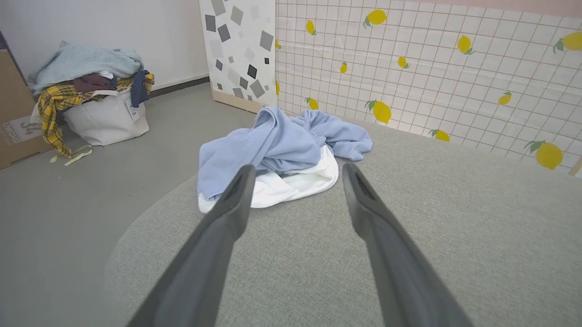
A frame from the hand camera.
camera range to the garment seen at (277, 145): 286 mm
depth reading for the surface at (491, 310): 186 mm
